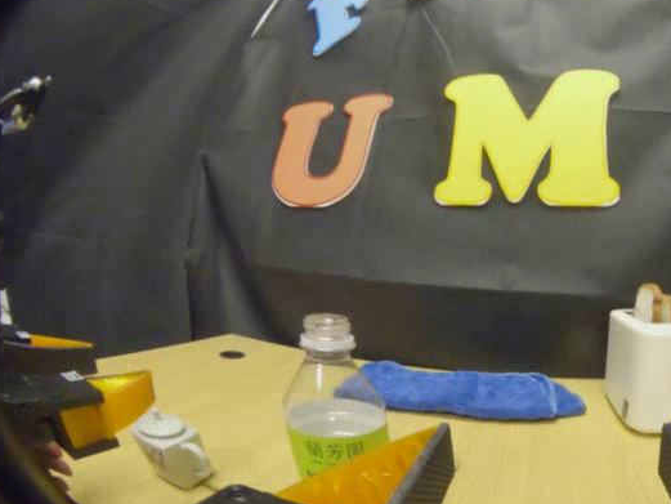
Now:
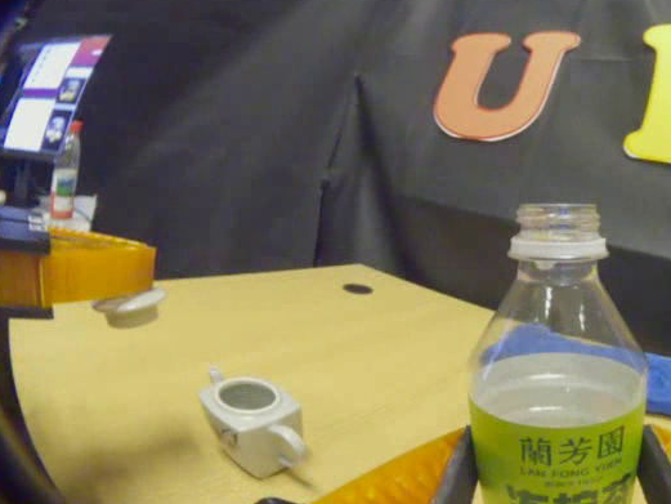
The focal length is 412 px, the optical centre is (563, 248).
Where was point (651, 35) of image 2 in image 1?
[451, 89]
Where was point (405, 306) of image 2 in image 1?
[273, 364]
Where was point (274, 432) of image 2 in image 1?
[187, 449]
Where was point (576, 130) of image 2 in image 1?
[394, 186]
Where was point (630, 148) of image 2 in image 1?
[440, 197]
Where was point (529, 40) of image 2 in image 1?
[349, 105]
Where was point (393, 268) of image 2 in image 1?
[259, 333]
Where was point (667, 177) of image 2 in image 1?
[474, 217]
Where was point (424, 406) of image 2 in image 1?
hidden
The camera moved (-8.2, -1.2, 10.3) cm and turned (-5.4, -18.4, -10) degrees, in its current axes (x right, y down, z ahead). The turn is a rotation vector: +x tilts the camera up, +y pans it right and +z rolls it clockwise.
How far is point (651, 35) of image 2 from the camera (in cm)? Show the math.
Match in image 1: (451, 89)
Lens distortion: too large to triangulate
Depth by eye ≈ 70.7 cm
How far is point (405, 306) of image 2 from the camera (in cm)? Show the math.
Match in image 1: (273, 364)
Lens distortion: too large to triangulate
Depth by eye ≈ 70.1 cm
